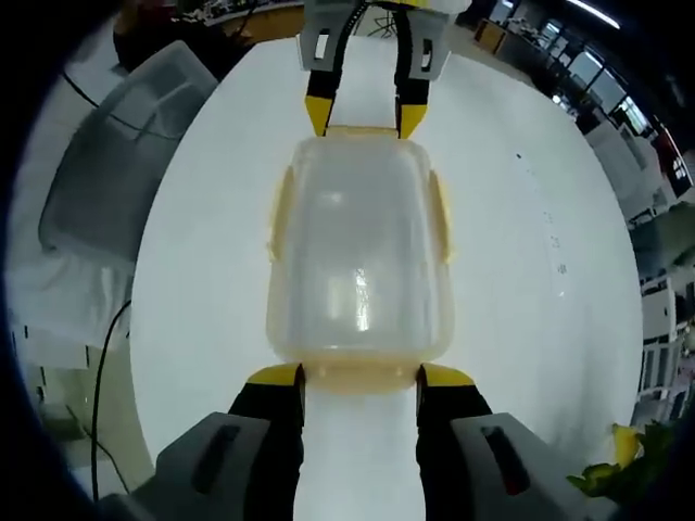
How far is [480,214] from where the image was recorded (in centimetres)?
25.0

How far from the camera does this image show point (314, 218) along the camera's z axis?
0.191 metres

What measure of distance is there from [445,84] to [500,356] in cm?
50.6

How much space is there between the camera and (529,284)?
0.229 meters

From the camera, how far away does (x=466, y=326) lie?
0.687ft

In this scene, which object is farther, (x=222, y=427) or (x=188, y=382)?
(x=188, y=382)

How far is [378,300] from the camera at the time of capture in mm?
174

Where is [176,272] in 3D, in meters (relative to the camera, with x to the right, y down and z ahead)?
(-0.199, 0.010, 0.197)

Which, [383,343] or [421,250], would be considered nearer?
[383,343]

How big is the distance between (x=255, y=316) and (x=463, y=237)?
0.759 feet

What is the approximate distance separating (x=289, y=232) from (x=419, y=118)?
0.472ft

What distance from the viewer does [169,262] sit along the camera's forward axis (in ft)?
0.655

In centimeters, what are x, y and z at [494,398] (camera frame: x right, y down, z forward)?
(15.2, 14.8, 18.8)

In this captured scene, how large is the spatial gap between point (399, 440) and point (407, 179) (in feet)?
0.825

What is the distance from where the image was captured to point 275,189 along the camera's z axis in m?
0.235

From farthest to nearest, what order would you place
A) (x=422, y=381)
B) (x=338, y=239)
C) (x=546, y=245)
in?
(x=546, y=245) > (x=338, y=239) > (x=422, y=381)

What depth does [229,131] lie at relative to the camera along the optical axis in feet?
0.850
